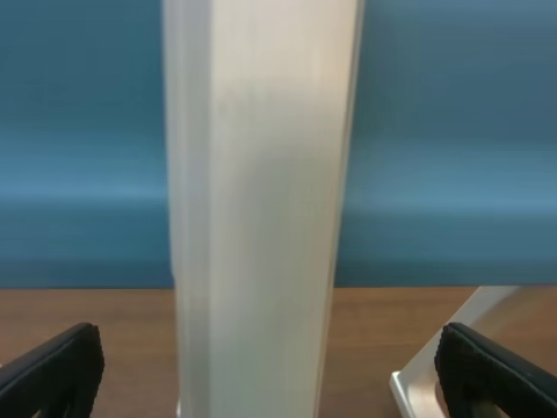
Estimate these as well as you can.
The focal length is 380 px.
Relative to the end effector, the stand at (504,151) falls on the right.
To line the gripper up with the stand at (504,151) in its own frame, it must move 1.7 inches up.
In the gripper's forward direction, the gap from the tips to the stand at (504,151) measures 0.7 inches.
